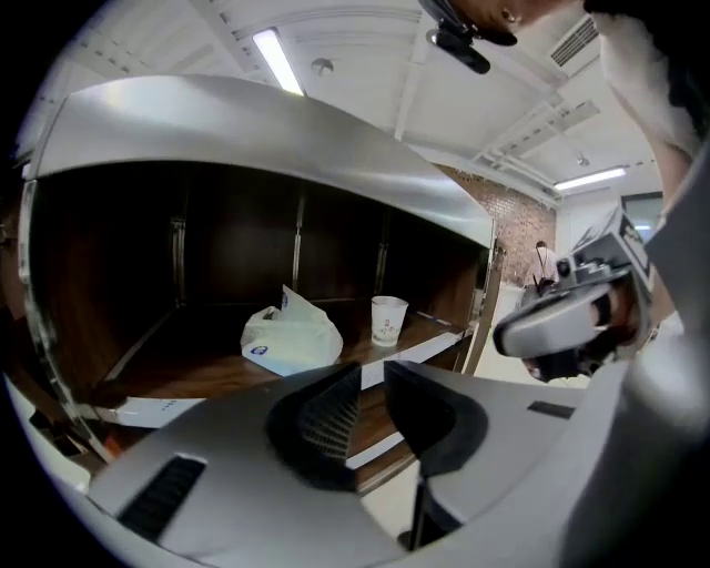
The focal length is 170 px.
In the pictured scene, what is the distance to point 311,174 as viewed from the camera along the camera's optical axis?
109mm

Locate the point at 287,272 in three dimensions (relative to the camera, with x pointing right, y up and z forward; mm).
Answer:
(-242, 31, 503)

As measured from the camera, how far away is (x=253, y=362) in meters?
0.21

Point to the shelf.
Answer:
(200, 373)

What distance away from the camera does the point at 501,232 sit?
7.691 ft

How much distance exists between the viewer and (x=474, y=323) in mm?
406

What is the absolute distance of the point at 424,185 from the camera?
0.18m

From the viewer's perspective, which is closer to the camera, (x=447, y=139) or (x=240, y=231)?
(x=240, y=231)

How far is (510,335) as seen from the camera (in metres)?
0.09

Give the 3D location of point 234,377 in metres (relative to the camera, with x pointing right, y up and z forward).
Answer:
(-0.174, -0.129, 0.173)

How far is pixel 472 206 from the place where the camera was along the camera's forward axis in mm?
268

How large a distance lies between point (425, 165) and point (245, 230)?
1.576 ft

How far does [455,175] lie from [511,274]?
199.3 centimetres

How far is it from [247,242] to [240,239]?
0.02 metres

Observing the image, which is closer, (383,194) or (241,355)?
(383,194)

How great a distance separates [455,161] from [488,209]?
3.111 ft

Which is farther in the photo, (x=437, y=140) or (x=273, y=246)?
(x=437, y=140)

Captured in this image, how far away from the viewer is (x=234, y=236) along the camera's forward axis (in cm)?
39.9
